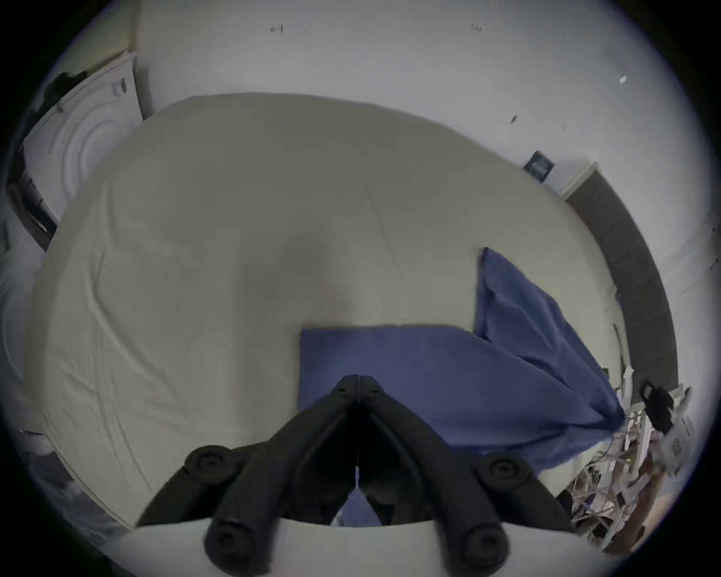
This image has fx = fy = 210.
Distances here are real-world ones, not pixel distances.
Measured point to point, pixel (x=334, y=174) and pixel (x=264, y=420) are 0.333 m apart.
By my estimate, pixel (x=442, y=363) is 0.209 m from the camera.
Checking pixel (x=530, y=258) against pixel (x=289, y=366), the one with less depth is pixel (x=289, y=366).
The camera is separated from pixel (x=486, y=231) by 0.336 m.
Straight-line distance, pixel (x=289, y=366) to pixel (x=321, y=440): 0.131 m.
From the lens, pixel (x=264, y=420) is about 0.154 m away.
